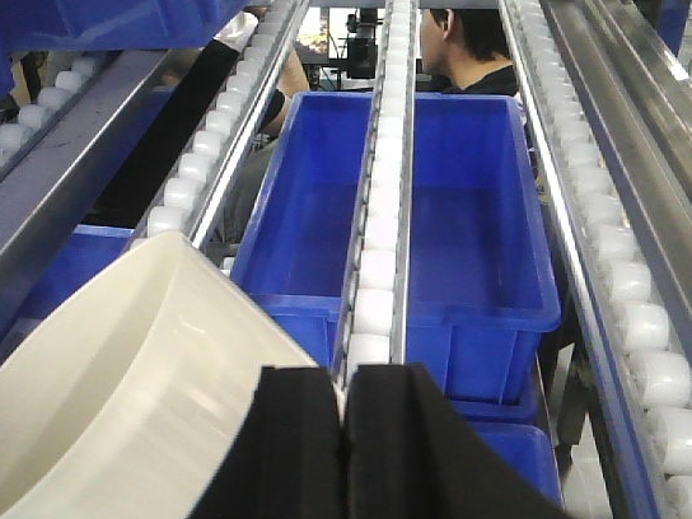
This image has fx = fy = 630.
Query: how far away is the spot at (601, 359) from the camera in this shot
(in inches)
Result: 13
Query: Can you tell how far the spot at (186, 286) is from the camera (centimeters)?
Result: 20
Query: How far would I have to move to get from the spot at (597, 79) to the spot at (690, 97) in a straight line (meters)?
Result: 0.15
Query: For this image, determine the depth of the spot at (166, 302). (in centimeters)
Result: 19
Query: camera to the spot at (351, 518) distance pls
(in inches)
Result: 3
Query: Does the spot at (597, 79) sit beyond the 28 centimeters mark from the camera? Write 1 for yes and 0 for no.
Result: 1
